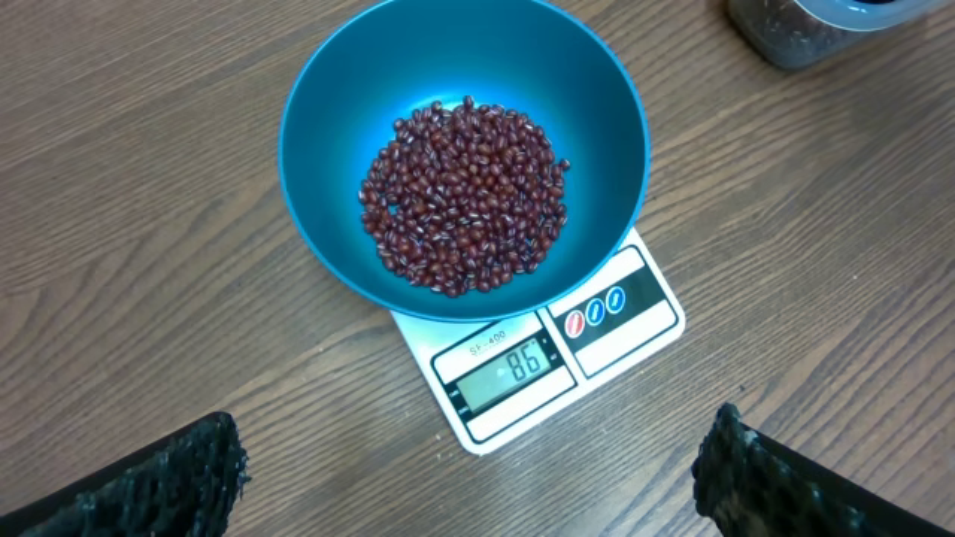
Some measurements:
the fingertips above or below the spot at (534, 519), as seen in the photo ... above
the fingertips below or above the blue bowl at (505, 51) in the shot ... below
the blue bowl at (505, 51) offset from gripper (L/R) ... right 15 mm
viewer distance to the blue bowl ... 268 mm
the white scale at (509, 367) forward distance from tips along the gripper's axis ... 154 mm
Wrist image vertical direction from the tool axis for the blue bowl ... up
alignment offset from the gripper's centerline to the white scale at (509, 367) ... right 18 mm, down 100 mm
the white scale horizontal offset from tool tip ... right 18 mm
